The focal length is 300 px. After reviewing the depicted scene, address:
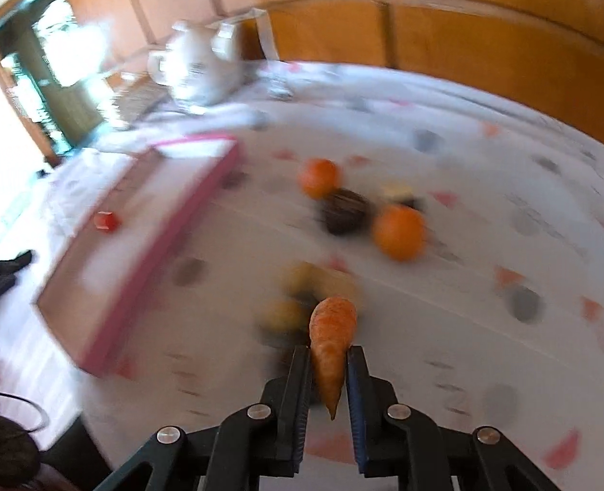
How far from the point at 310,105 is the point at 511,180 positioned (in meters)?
0.26

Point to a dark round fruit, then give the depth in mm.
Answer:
(343, 212), 237 mm

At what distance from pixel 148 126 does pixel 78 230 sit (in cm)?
33.3

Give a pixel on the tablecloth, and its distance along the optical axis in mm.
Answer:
[502, 348], 159 mm

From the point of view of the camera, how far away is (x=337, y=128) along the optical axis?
1.124ft

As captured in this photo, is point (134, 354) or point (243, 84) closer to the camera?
point (134, 354)

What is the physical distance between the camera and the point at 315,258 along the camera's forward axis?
23.8cm

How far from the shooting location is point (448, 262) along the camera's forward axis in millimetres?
210

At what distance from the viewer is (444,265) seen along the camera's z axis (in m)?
0.21

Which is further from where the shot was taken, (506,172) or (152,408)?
(506,172)

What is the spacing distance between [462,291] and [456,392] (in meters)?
0.08

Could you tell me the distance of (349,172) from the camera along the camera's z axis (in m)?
0.30

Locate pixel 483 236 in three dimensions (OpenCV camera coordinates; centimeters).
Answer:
(15.3, -1.1, 21.7)

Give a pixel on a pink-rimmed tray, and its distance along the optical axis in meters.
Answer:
(160, 248), 0.260 meters

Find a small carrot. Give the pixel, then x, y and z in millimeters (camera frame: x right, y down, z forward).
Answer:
(332, 338), at (12, 38, 116)

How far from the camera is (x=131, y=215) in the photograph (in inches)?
13.44

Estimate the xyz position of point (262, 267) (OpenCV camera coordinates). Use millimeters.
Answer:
(-33, 18, 243)

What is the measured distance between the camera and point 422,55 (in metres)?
0.35

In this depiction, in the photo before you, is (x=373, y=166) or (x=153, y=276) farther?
(x=373, y=166)

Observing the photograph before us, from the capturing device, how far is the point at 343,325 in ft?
0.41

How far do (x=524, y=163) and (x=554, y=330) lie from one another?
17.8cm
